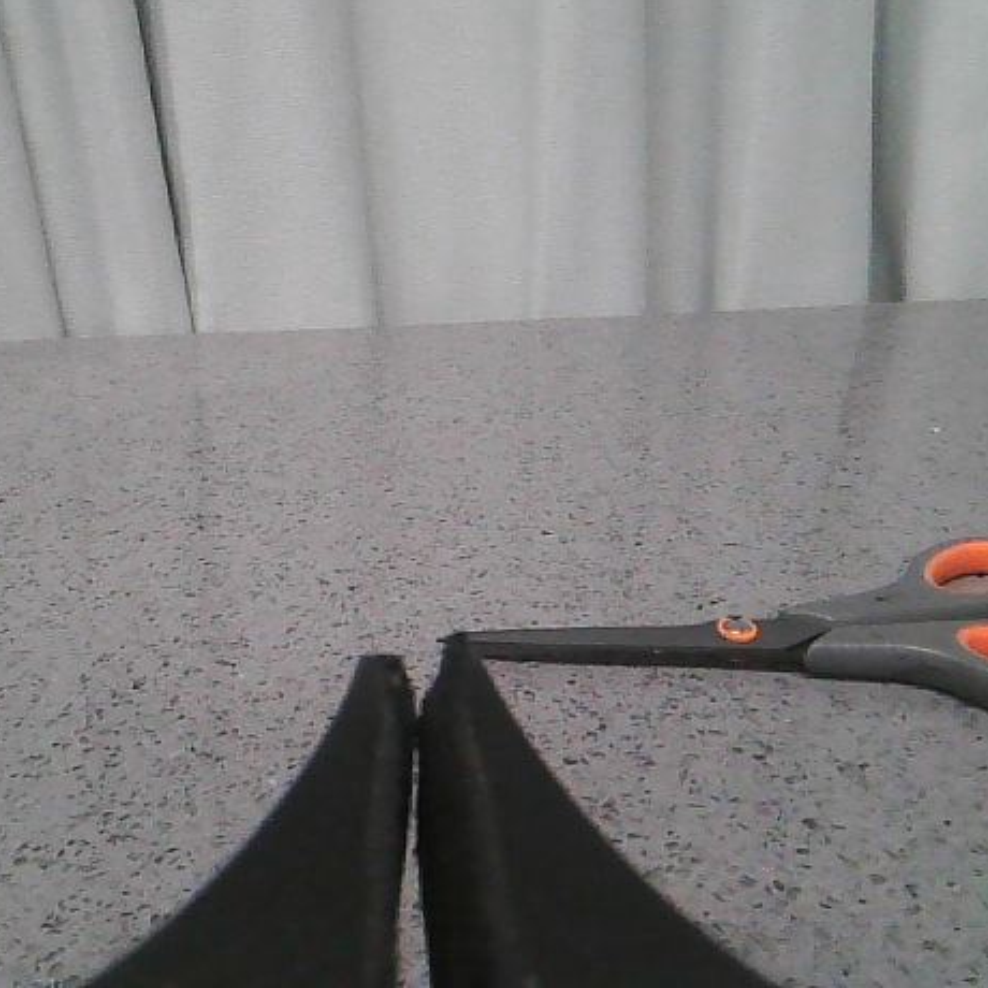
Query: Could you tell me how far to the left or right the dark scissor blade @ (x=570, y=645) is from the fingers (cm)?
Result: 4.4 cm right
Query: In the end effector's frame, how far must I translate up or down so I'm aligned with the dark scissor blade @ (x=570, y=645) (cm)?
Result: 8.6 cm down
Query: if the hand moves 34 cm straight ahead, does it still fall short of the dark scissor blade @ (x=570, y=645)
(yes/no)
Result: No
